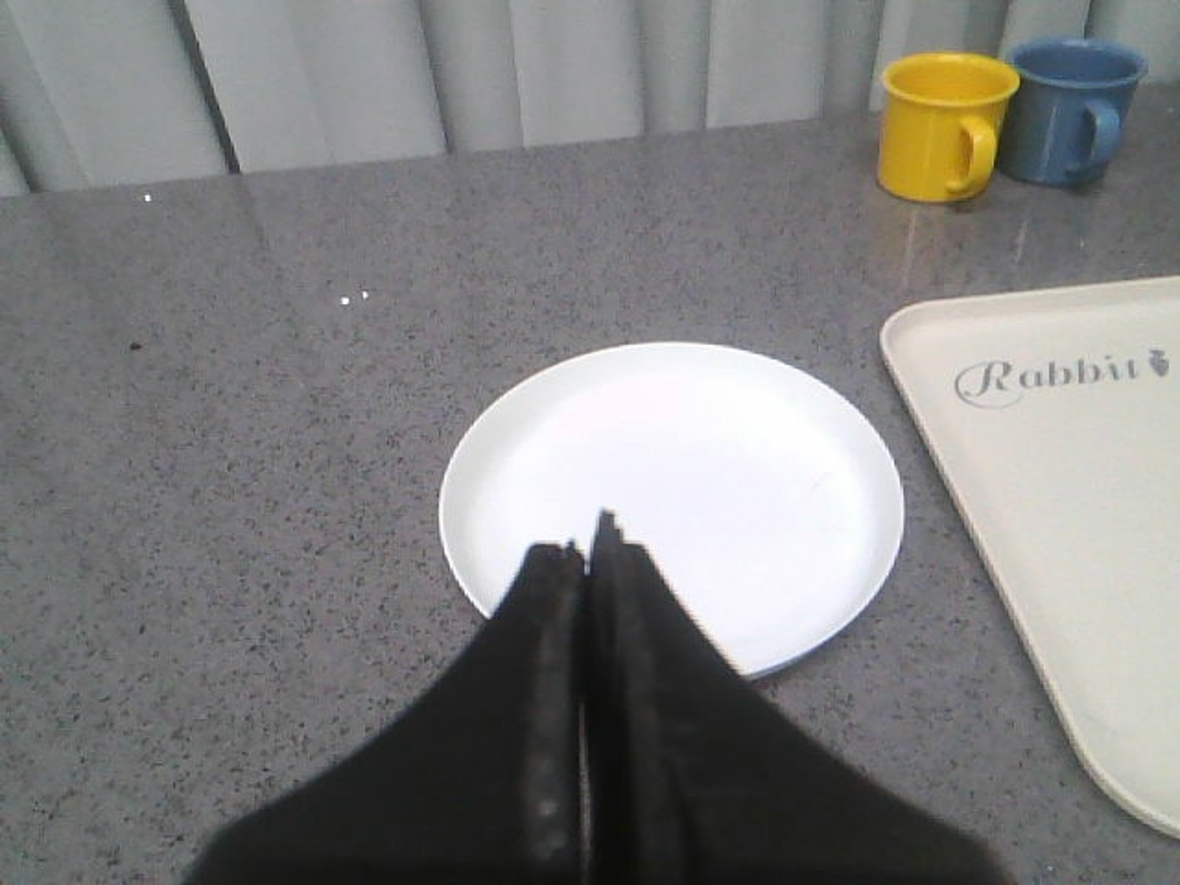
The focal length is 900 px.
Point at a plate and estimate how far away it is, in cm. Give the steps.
Location: (727, 460)
Edges: (458, 446), (896, 548)
Apparent size = √((896 − 458)² + (548 − 446)²) = 450 px
Physical size ≈ 18.3 cm
Depth = focal length × physical size ÷ apparent size = 900 × 18.3 ÷ 450 = 36.6 cm
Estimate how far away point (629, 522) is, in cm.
38.0
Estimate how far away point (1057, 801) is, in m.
0.280
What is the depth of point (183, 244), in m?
0.593
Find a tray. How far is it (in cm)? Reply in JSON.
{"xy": [1042, 395], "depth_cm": 41.1}
